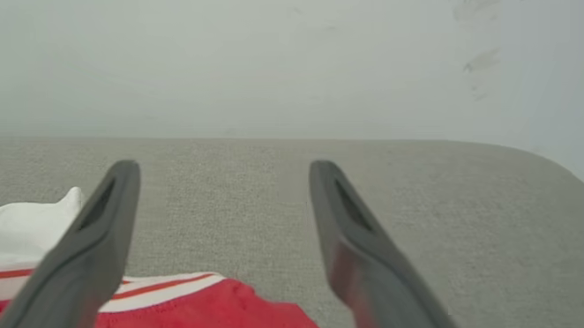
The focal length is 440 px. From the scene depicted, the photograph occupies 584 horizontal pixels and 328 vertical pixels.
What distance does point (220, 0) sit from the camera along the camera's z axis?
562 mm

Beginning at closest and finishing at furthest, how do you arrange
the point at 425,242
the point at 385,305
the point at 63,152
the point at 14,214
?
the point at 385,305 < the point at 14,214 < the point at 425,242 < the point at 63,152

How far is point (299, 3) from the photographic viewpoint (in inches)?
22.61

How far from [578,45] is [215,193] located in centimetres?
55.7

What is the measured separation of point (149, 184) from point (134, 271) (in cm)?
10.6

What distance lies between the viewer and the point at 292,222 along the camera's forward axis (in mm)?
334

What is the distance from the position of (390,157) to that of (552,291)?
0.180m

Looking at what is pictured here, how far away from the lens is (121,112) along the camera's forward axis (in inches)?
24.92

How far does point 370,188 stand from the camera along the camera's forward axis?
387mm

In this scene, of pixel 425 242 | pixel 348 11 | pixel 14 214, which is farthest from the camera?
pixel 348 11

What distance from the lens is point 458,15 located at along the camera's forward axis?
0.600 m

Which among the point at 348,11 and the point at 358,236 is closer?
the point at 358,236

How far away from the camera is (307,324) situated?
0.247 m

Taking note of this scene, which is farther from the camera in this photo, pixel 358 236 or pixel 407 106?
pixel 407 106

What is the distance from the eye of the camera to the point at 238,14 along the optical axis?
22.60 inches

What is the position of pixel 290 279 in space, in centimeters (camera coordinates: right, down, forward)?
(-0.1, 7.5, 28.5)

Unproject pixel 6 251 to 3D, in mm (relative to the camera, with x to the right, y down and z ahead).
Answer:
(-163, 51, 225)

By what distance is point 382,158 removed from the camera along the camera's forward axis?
0.439 meters

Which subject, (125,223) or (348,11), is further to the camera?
(348,11)

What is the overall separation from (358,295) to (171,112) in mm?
600

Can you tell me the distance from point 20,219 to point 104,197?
0.736ft

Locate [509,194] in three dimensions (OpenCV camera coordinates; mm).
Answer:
(183, 25, 398)

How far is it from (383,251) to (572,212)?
37.1cm
